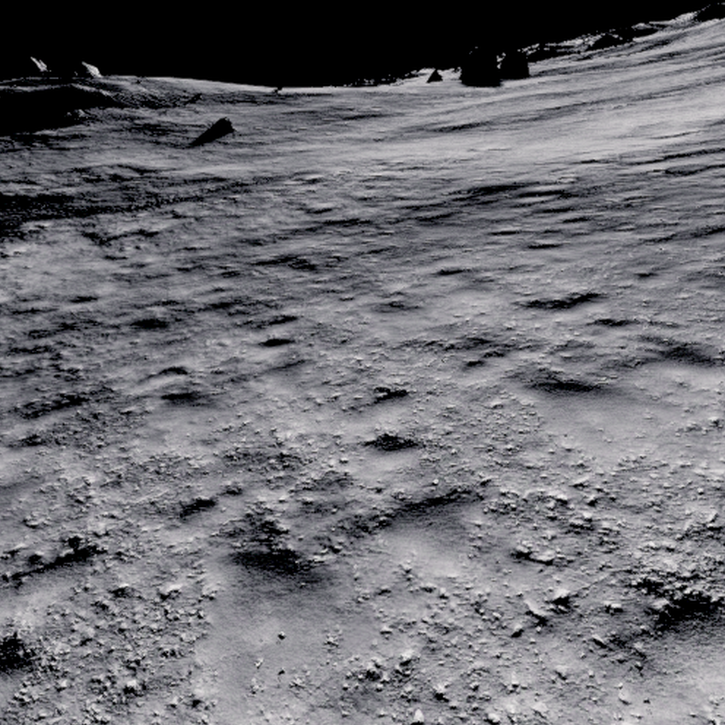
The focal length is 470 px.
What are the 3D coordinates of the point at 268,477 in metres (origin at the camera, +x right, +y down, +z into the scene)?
(-1.11, 1.38, 5.63)

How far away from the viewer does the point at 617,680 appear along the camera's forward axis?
2.97 metres

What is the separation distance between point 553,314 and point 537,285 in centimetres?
133

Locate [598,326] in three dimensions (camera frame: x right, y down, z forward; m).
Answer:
(3.69, -0.55, 7.07)

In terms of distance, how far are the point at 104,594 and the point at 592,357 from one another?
6.44 m

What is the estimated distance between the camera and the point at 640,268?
858 centimetres

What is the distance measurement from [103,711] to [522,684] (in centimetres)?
319

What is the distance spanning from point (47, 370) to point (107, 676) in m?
7.67

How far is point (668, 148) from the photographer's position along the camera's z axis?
672 inches

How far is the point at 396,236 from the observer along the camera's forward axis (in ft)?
44.6

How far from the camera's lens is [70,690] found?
384 cm

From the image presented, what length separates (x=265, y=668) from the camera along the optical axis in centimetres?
362

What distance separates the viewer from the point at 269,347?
8879 mm

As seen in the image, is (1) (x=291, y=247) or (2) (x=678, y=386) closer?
(2) (x=678, y=386)

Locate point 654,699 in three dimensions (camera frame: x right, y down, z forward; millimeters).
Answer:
(1909, 2205, 2833)

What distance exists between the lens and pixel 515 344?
7.13 m

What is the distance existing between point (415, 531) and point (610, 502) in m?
1.87

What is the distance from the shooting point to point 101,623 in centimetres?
434

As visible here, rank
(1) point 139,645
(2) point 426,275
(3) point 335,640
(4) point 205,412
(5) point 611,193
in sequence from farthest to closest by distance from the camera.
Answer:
(5) point 611,193, (2) point 426,275, (4) point 205,412, (1) point 139,645, (3) point 335,640

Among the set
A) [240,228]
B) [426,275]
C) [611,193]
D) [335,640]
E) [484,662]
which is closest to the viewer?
[484,662]

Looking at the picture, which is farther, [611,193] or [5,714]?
[611,193]

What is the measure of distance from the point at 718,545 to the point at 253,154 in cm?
3565

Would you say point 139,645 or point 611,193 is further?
point 611,193
